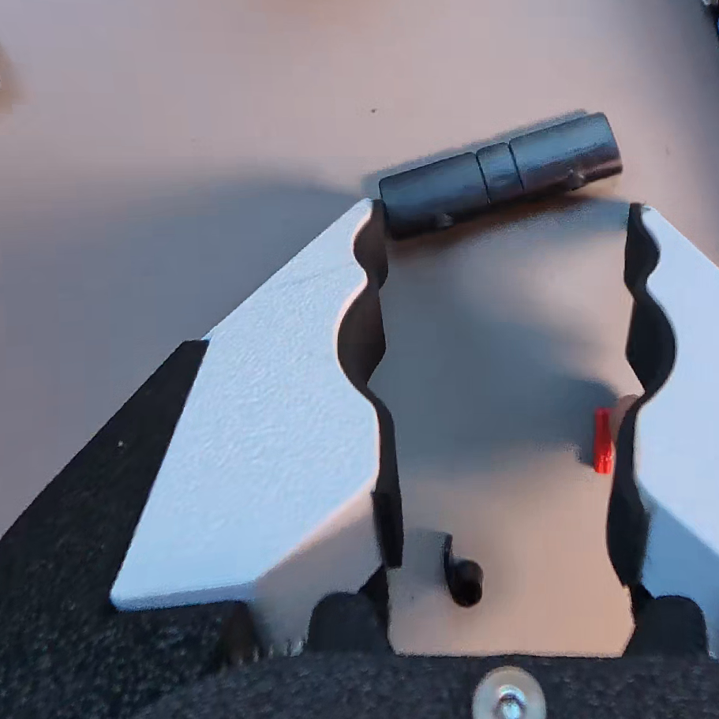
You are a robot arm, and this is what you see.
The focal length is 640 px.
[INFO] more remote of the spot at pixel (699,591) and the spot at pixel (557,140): the spot at pixel (557,140)
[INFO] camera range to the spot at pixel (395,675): 5.7 centimetres
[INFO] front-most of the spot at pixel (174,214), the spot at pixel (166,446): the spot at pixel (166,446)
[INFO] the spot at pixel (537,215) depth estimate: 14.5 centimetres
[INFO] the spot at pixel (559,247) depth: 14.5 centimetres
